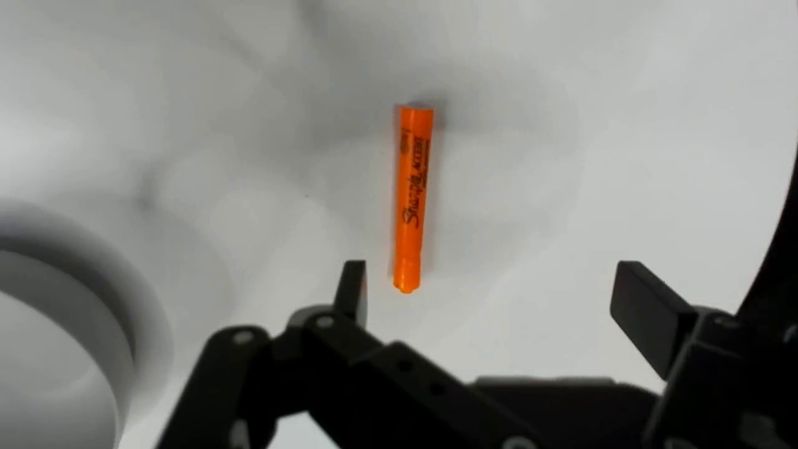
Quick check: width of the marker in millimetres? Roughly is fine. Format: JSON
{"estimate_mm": 18}

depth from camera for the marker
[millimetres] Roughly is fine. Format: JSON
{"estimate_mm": 264}

